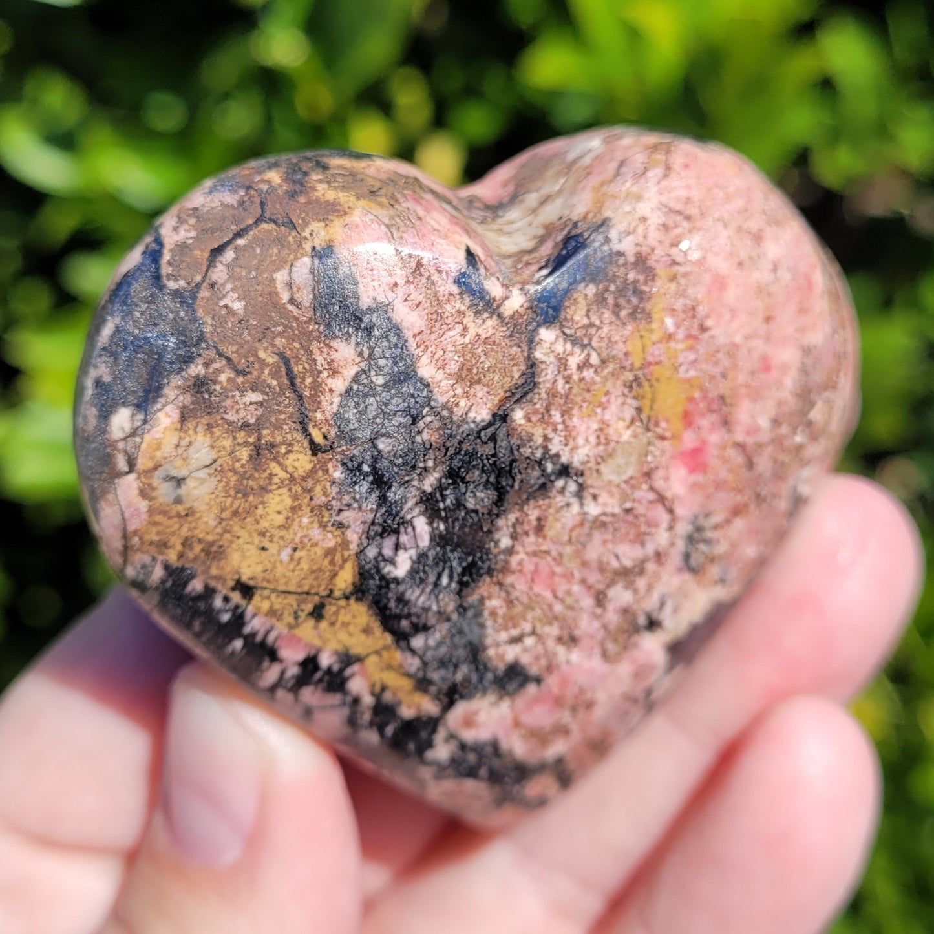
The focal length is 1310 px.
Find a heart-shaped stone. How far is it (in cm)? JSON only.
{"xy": [462, 437], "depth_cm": 12.2}
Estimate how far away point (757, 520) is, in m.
0.129
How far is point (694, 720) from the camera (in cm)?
15.4
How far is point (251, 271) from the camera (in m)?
0.118
